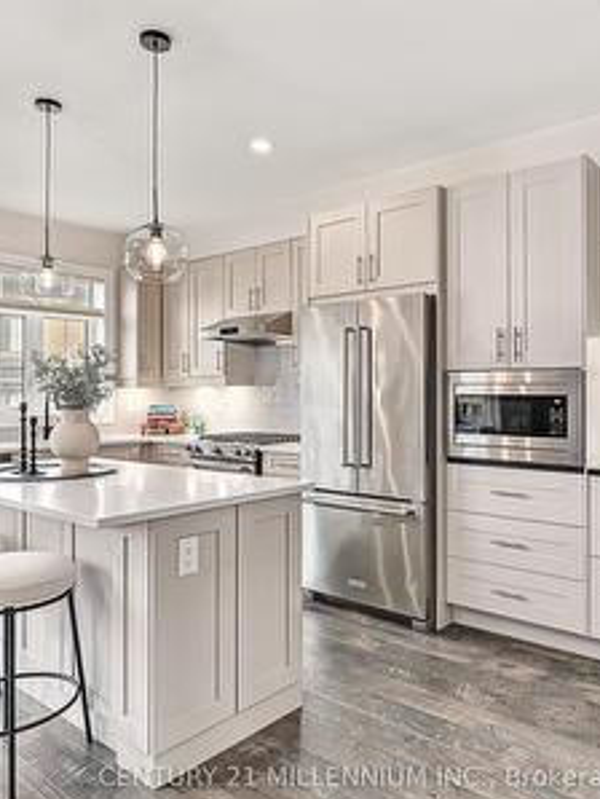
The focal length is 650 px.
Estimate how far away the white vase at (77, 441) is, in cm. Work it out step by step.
Edges: (74, 409), (74, 474)
True size ≈ 29.9 cm
Size in pixels = 474 - 409 = 65 px
Distance = focal length * true size / size in pixels = 650 * 29.9 / 65 = 299.0 cm
